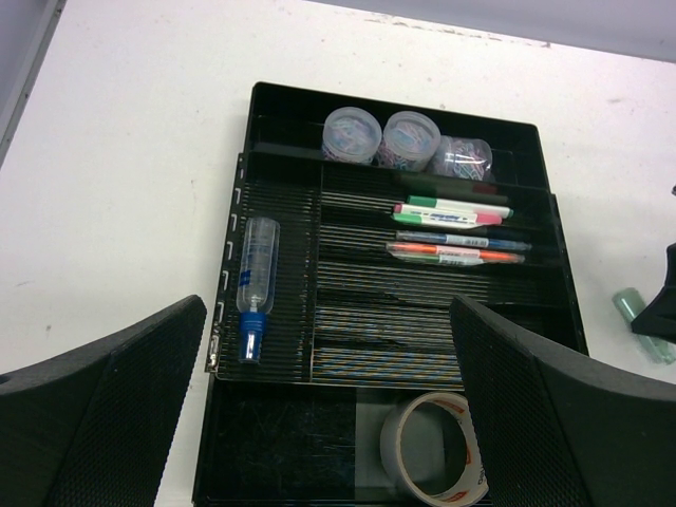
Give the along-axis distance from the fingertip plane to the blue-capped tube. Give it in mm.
142 mm
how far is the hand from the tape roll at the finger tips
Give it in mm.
269 mm
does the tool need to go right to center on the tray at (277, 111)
no
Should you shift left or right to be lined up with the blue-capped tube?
left
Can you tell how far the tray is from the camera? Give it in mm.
455 mm
